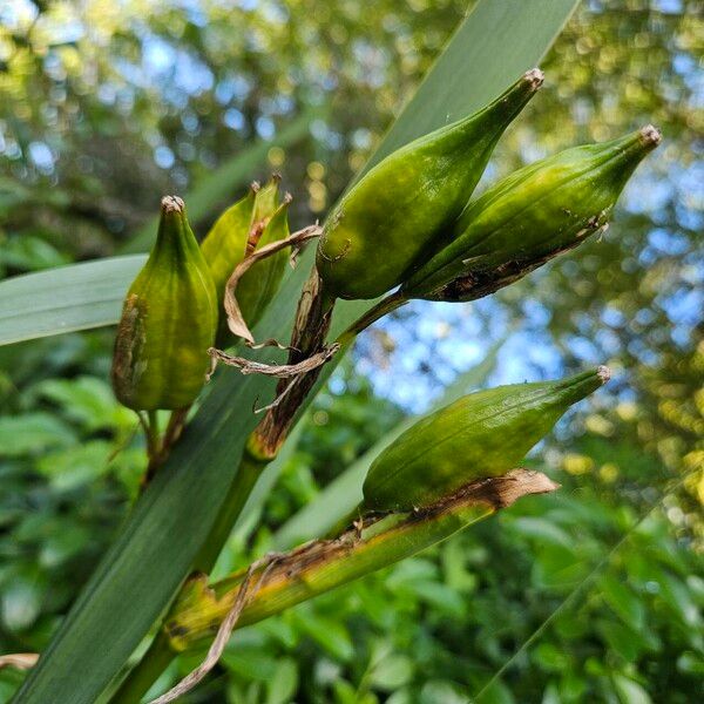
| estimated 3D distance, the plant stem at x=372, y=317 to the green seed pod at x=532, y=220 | 4.0 cm |
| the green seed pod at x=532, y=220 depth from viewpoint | 21.6 cm |
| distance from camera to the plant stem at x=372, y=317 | 23.8 cm |
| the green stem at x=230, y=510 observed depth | 24.9 cm |
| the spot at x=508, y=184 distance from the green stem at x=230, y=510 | 9.1 cm |
